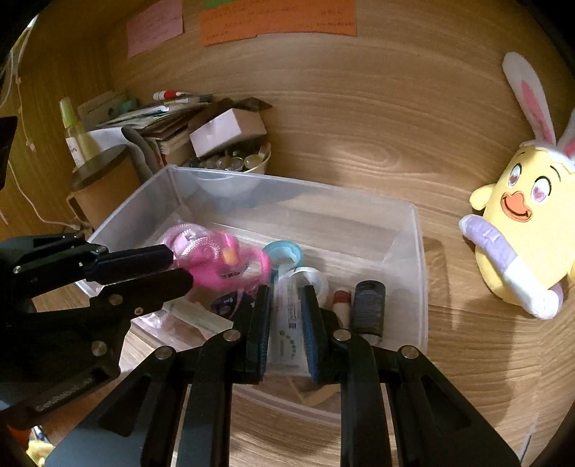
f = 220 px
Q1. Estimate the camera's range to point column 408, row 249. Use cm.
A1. ~14.6 centimetres

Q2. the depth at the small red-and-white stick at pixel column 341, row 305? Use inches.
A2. ~6.4 inches

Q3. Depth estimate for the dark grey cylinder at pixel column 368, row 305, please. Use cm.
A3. ~15.1 centimetres

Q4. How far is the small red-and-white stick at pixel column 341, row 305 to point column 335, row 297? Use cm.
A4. ~0.9 centimetres

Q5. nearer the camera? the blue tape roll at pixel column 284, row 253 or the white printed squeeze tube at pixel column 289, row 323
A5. the white printed squeeze tube

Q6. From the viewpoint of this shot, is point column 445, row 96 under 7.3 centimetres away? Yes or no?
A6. no

